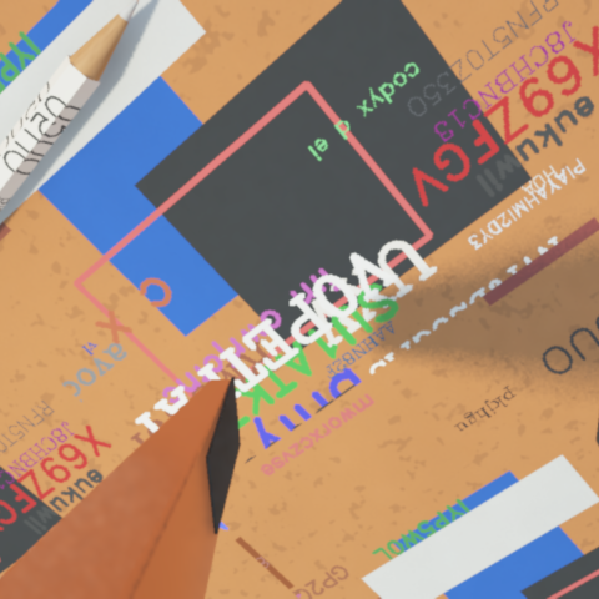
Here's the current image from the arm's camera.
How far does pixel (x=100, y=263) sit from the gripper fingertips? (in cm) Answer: 8.9 centimeters
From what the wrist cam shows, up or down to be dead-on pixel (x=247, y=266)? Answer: up
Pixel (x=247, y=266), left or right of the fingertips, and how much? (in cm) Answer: 4.0 centimeters to the left
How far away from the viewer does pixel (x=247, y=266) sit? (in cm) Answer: 18.3 centimeters
